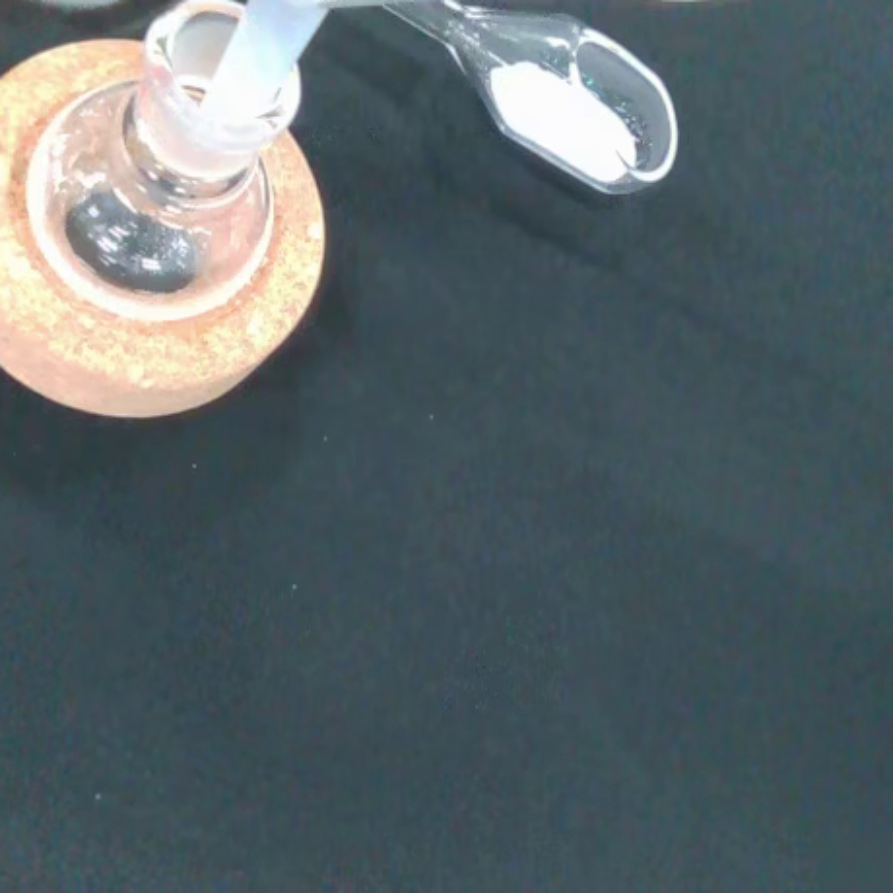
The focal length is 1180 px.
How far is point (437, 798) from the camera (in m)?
0.285
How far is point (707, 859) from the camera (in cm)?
31.2
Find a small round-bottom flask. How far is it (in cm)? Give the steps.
Location: (136, 239)
Opposite edges: (74, 46), (203, 400)
Size in the image = √((203 - 74)² + (400 - 46)²) = 377 px
True size ≈ 8.1 cm
Depth = focal length × true size / size in the image = 1180 × 8.1 / 377 = 25.4 cm
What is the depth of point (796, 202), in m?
0.377
